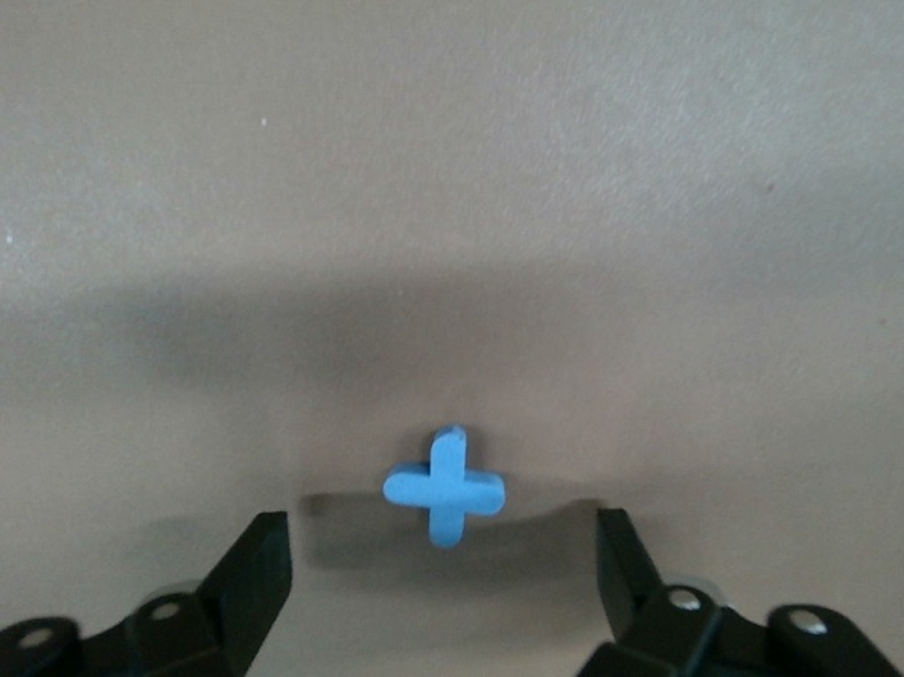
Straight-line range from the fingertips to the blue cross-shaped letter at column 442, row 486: 2.5 centimeters.
